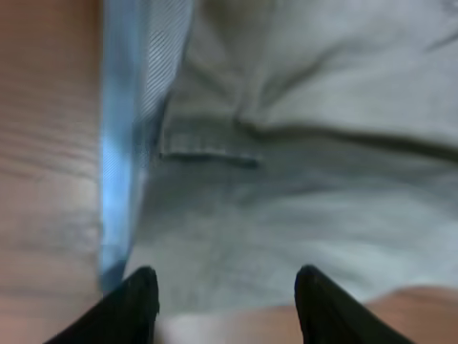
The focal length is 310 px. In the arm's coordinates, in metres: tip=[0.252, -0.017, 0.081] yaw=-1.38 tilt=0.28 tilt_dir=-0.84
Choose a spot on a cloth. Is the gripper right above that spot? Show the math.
Cloth: pixel (343, 165)
Where the gripper would land: (187, 183)
Error right in the image ~ 0.102 m
Error up in the image ~ 0.004 m
Image right, in the arm's axes = (cos(yaw), sin(yaw)) = (cos(-1.38), sin(-1.38)) = (0.190, -0.982)
Image up, in the arm's axes = (-sin(yaw), cos(yaw)) = (0.982, 0.190)
Move = error right * image right + error up * image up = 0.102 * (0.190, -0.982) + 0.004 * (0.982, 0.190) = (0.023, -0.099) m
Goal = tip + move = (0.252, -0.017) + (0.023, -0.099) = (0.275, -0.116) m
Distance to move = sqrt(0.023**2 + (-0.099)**2) = 0.102 m
Lined up (within 0.02 m)? 0.102 >= 0.02, so no
